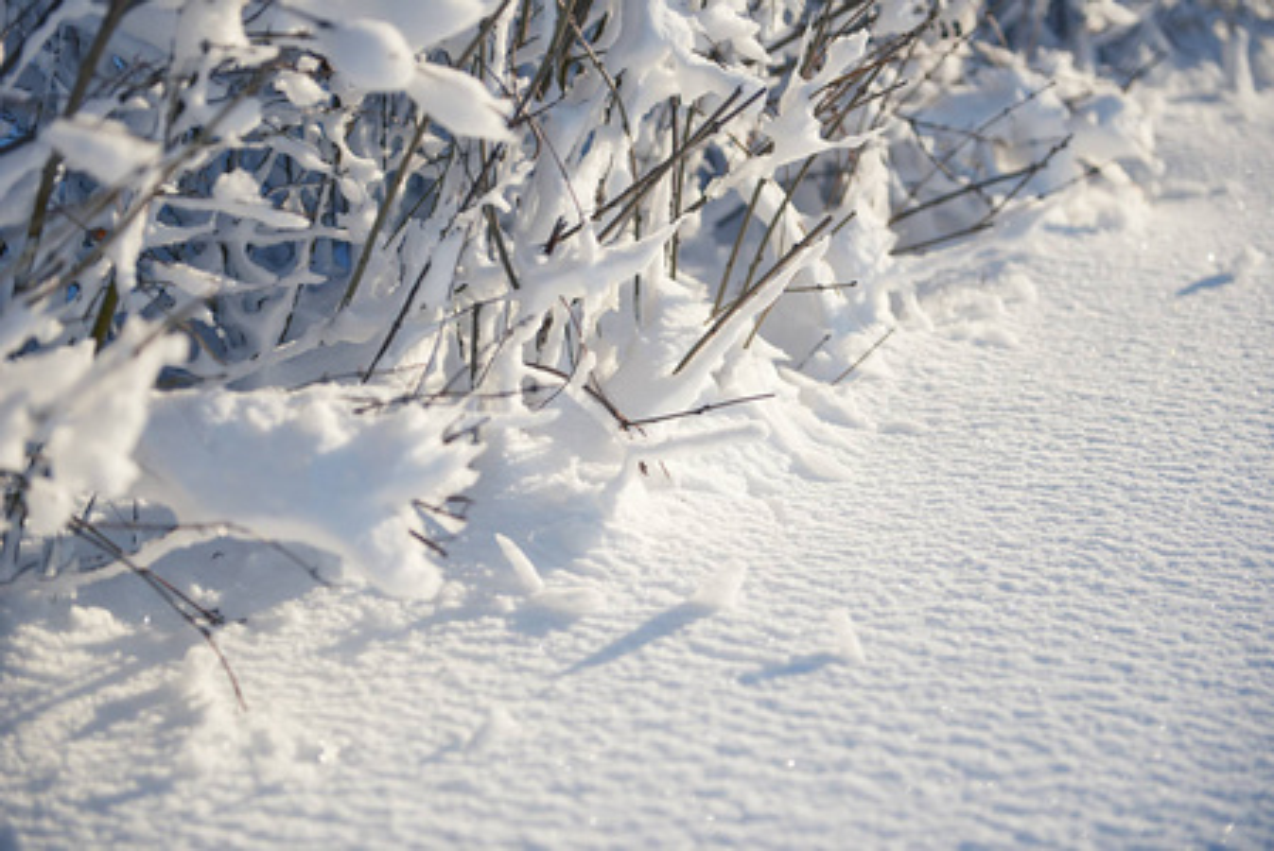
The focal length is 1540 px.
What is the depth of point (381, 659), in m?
1.188
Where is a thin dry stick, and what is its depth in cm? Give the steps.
Location: (168, 599)
Opposite edges: (75, 517), (245, 702)
Size in pixels = √((245 - 75)² + (702 - 517)²) = 251 px
Real size ≈ 20.0 cm
Depth = focal length · real size / size in pixels = 1540 · 20.0 / 251 = 122.7 cm
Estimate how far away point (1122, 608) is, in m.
1.258
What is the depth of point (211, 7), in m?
1.051
